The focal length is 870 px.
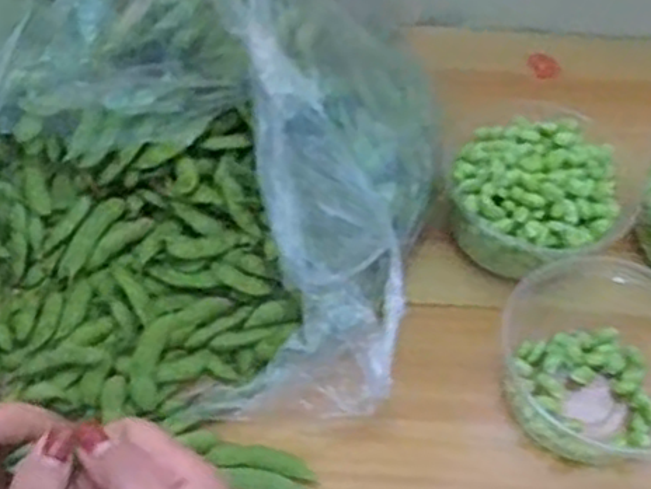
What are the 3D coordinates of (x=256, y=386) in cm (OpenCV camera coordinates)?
(-3.8, 7.6, 45.8)

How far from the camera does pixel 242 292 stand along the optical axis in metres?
0.495

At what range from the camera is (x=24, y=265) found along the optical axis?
19.20 inches

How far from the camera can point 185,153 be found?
1.672 feet

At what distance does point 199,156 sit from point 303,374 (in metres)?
0.149

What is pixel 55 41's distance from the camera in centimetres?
49.2

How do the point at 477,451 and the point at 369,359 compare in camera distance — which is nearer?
the point at 369,359

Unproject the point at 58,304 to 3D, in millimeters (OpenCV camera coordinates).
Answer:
(-151, 34, 481)

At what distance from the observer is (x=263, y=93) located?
1.488 feet

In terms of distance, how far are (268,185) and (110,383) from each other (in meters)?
0.134

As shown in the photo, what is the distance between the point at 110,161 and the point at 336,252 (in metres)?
0.147

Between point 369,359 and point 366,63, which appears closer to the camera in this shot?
point 369,359

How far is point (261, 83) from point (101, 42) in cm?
10.6

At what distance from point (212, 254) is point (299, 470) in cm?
13.2

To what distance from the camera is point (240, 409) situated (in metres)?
0.455

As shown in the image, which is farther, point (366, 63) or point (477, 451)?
point (366, 63)

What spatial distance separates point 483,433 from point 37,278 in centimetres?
26.9

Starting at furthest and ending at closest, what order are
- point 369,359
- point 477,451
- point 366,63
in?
1. point 366,63
2. point 477,451
3. point 369,359

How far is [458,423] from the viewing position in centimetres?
49.1

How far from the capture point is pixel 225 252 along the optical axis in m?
0.504

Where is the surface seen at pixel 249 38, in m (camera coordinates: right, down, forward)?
(-0.041, -0.107, 0.466)

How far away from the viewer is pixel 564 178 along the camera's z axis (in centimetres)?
51.4

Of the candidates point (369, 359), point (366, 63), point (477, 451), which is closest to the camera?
point (369, 359)
